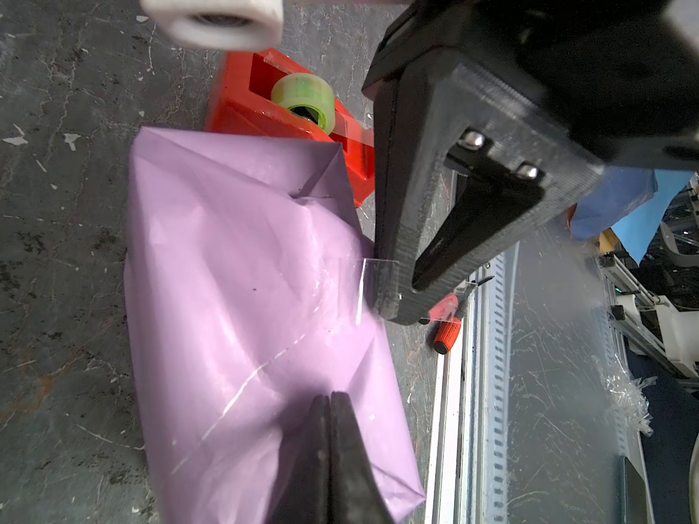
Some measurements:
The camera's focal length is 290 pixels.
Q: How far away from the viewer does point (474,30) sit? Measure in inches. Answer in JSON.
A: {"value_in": 2.9}
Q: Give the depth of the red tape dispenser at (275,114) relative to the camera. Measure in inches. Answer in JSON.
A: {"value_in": 7.3}
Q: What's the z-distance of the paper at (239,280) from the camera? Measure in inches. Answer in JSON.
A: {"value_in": 3.4}
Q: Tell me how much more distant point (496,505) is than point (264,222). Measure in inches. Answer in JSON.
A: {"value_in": 9.6}
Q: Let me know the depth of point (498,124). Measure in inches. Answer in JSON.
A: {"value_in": 3.3}
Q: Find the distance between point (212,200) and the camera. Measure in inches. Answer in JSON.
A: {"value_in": 3.3}
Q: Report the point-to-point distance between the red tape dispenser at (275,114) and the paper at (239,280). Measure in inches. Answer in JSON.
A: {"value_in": 5.5}
